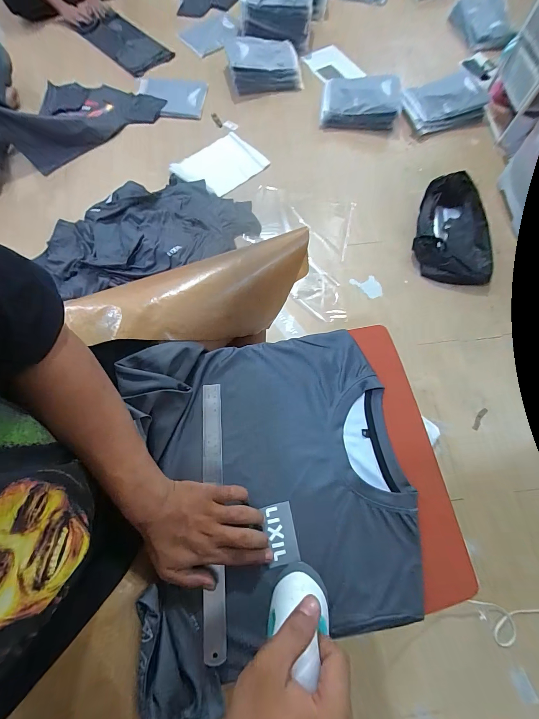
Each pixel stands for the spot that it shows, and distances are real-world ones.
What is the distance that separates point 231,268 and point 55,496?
379 mm

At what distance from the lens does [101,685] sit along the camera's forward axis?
307 millimetres

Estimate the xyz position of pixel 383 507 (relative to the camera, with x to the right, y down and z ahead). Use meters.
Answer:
(0.149, 0.194, 0.394)

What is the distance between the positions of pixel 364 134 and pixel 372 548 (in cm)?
162.3

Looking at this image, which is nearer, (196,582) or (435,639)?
(196,582)

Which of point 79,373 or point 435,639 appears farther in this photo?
point 435,639

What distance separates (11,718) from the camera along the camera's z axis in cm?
29.1

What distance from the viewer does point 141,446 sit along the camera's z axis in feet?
1.169

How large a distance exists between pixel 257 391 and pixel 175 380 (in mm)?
120

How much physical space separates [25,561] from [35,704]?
18.2cm

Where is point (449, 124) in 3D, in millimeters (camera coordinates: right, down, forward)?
(798, -1039, 1332)

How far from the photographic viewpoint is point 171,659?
1.121 ft

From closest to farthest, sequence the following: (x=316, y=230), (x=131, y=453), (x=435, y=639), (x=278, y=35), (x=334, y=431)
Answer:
(x=131, y=453) < (x=334, y=431) < (x=435, y=639) < (x=316, y=230) < (x=278, y=35)

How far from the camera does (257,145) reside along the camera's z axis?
1341mm

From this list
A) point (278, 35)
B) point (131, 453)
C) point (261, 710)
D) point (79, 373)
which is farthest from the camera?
point (278, 35)

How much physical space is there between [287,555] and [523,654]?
860 millimetres

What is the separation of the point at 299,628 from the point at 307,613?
0.042 ft

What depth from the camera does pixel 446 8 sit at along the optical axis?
169.0 centimetres

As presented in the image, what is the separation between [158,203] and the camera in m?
1.156

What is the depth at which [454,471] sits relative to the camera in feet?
2.924

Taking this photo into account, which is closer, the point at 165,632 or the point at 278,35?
the point at 165,632

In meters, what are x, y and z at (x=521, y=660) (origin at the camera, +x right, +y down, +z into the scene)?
(0.623, 0.744, 0.742)

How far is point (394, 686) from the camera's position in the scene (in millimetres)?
731
